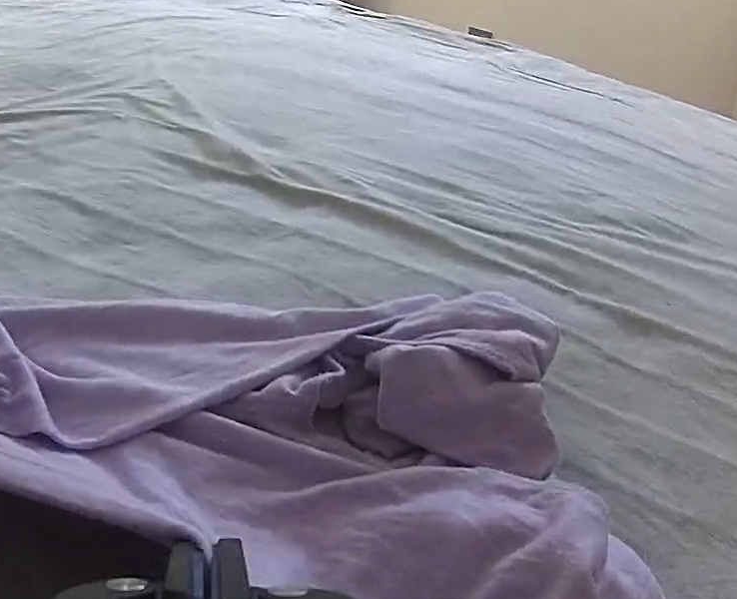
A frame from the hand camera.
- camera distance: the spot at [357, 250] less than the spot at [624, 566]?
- no
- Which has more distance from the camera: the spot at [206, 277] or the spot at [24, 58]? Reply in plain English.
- It would be the spot at [24, 58].
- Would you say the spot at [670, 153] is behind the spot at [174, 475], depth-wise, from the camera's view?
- yes
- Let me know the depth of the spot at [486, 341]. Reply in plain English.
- The spot at [486, 341] sits about 12.2 in away.
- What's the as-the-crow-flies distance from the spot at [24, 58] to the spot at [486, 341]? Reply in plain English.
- The distance is about 30.2 in.
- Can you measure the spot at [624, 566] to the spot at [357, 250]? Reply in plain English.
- It comes to 11.4 in.
